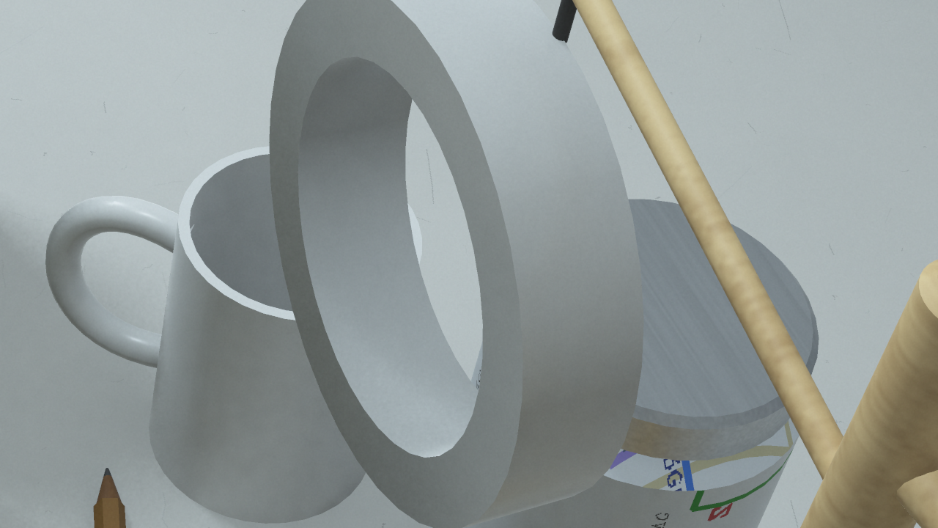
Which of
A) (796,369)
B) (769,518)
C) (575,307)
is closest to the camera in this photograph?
(796,369)

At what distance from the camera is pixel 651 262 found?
1.772 ft

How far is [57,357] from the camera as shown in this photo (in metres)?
0.674

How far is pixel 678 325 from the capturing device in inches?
20.76

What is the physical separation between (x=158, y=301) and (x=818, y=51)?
0.282m

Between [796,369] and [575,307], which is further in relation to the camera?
[575,307]

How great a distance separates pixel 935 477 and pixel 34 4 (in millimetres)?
513

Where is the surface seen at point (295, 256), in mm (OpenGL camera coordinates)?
(-35, 2, -466)

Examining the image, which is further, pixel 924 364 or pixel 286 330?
pixel 286 330

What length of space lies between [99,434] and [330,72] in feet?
0.819

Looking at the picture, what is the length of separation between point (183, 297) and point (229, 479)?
0.059 m

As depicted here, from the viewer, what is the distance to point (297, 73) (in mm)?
446

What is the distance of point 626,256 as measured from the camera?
0.391 metres

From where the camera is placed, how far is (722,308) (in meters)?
0.534

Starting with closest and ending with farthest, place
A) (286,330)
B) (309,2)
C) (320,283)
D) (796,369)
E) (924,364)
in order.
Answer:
(924,364), (796,369), (309,2), (320,283), (286,330)

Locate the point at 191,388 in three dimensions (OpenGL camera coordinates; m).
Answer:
(-0.075, -0.034, -0.619)

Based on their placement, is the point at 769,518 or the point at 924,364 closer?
the point at 924,364

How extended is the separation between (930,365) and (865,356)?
42.8cm

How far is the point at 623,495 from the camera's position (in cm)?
52.1

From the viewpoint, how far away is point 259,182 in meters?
0.634

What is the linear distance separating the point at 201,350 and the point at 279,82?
6.56 inches

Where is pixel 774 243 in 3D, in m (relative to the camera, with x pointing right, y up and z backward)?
(0.102, 0.007, -0.767)

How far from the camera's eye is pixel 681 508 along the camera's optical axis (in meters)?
0.524
